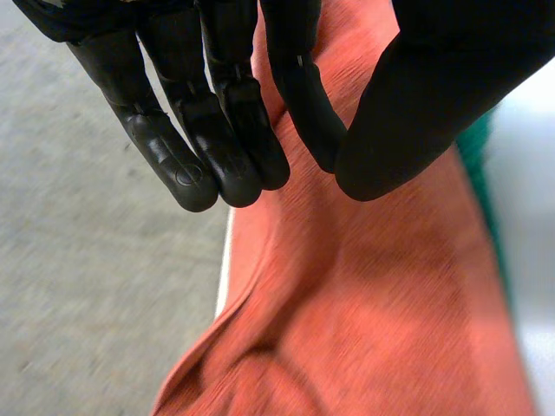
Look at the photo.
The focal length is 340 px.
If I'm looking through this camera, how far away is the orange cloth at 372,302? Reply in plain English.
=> The camera sees the orange cloth at 372,302 at a depth of 16.8 centimetres.
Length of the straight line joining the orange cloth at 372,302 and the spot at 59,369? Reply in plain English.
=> As the crow flies, the orange cloth at 372,302 to the spot at 59,369 is 39.9 centimetres.
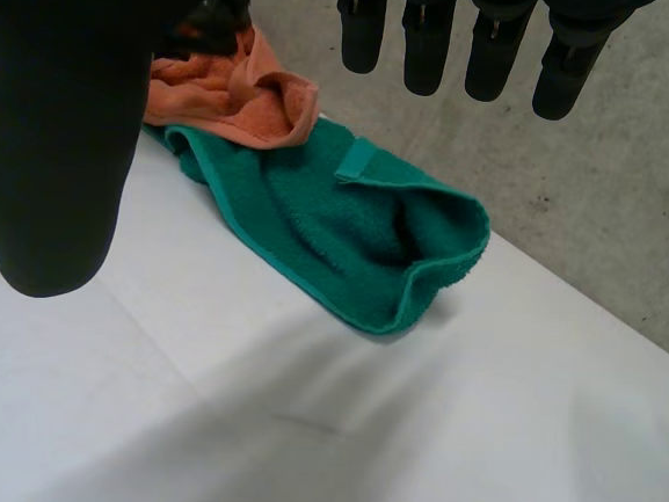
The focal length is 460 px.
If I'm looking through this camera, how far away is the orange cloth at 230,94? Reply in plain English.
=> The camera sees the orange cloth at 230,94 at a depth of 47.5 centimetres.
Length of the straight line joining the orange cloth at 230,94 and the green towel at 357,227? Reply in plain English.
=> As the crow flies, the orange cloth at 230,94 to the green towel at 357,227 is 22.6 centimetres.
